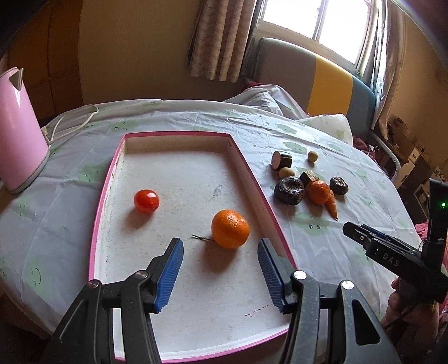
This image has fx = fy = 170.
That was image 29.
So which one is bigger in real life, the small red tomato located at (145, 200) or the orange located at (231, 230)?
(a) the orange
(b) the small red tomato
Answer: a
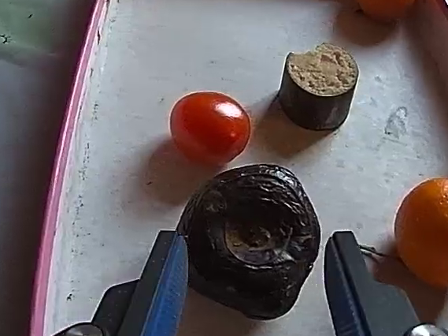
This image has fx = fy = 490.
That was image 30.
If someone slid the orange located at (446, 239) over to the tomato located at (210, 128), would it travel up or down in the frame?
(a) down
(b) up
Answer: b
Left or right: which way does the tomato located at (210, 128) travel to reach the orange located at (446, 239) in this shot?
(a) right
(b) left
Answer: a
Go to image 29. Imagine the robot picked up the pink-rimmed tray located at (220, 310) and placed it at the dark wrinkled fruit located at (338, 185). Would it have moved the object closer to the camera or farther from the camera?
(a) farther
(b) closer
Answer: a
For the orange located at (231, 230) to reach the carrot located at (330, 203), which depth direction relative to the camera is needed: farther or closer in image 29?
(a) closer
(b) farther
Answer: b
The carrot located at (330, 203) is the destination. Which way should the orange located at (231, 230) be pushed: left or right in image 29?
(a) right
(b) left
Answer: a
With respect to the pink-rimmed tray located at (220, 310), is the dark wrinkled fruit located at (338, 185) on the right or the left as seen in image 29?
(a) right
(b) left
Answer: a
